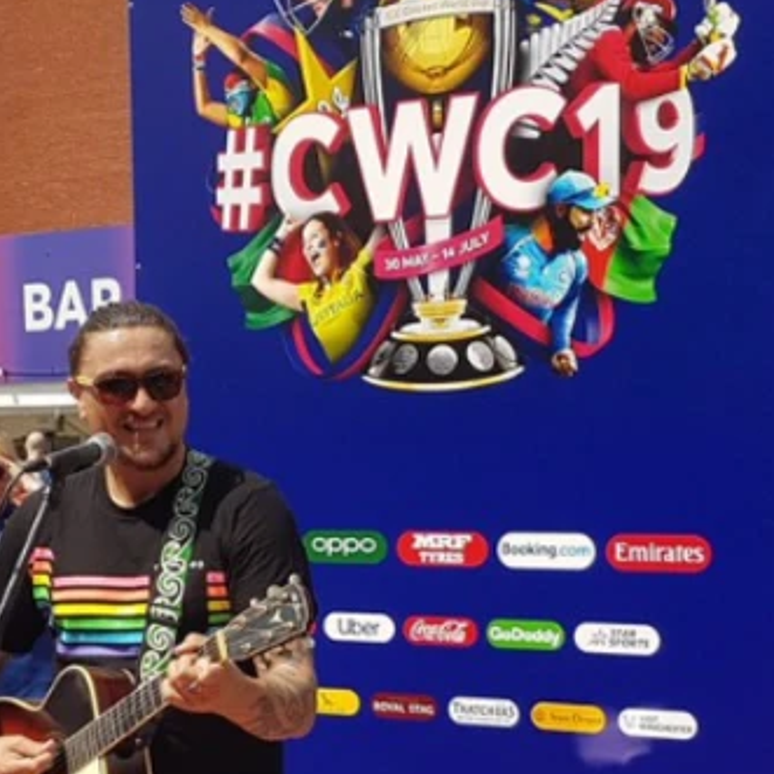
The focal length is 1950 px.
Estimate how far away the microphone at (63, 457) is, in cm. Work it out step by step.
Edge pixels: (23, 473), (112, 443)
Real size across the view ≈ 18.9 cm
Size in pixels = sqrt((112 - 23)^2 + (473 - 443)^2) = 94 px
Depth = focal length * real size / size in pixels = 1950 * 18.9 / 94 = 392.1 cm
